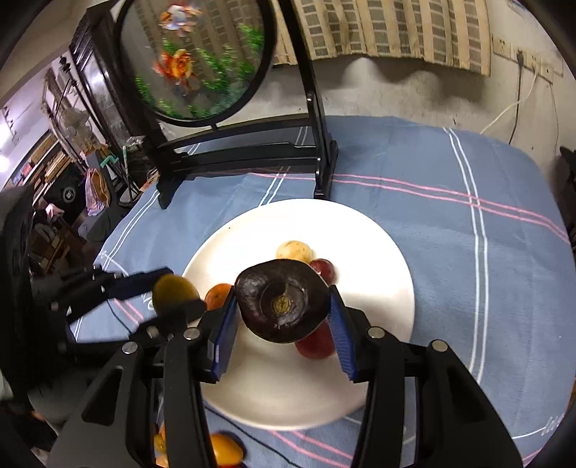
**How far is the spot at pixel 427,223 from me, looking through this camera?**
22.4 cm

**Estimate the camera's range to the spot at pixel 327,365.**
17.5 cm

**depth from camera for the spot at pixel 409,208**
24.4 cm

